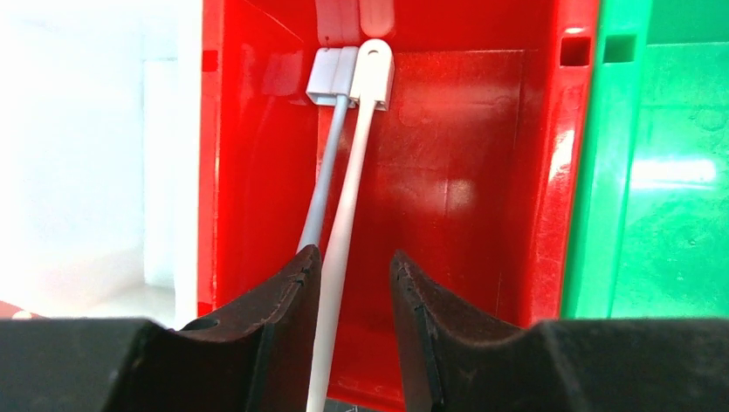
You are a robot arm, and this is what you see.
What's the distance from my viewpoint to the spot at 677,312? No need to be exact. Say it as you would aloud.
six inches
what is distance between the spot at 286,271 and the slim white plastic toothbrush at 350,198
No need to be exact. Say it as you would aloud.
two inches
Give me the direct distance from the spot at 677,312 to the grey toothbrush at 326,163. No need to be exact. Say it as you would aloud.
six inches
